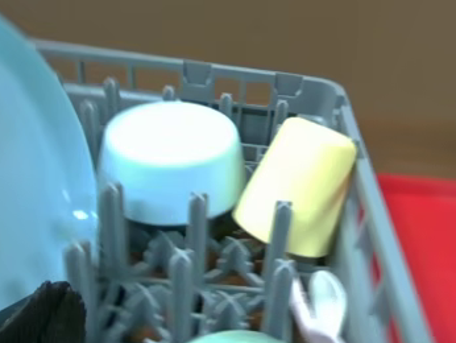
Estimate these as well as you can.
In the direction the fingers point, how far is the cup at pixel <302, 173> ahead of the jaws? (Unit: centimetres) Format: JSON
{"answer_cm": 18.1}
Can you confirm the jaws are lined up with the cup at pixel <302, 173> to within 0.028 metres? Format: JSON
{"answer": false}
